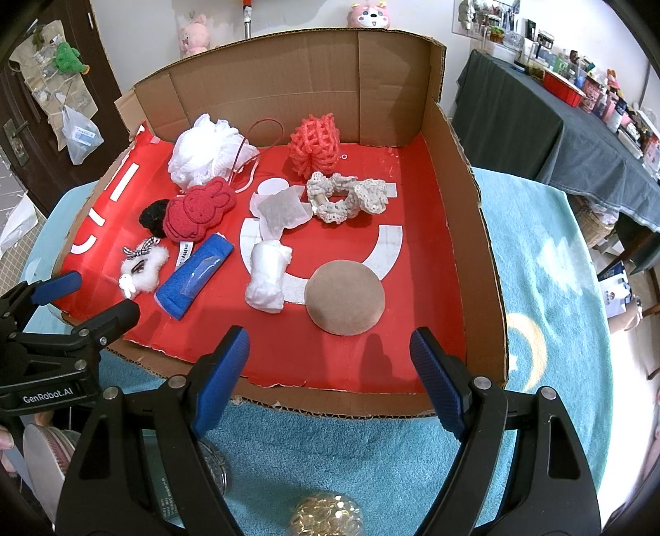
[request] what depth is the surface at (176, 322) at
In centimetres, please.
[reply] 17.1 centimetres.
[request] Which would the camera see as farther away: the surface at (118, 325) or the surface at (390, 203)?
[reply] The surface at (390, 203).
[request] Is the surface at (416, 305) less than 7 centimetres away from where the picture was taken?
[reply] No.
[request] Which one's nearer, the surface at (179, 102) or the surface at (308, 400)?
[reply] The surface at (308, 400).
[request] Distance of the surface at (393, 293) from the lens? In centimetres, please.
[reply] 17.6 centimetres.
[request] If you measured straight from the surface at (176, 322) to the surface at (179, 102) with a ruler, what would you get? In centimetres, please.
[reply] 25.4 centimetres.
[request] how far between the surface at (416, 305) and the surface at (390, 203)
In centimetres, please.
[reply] 10.0 centimetres.
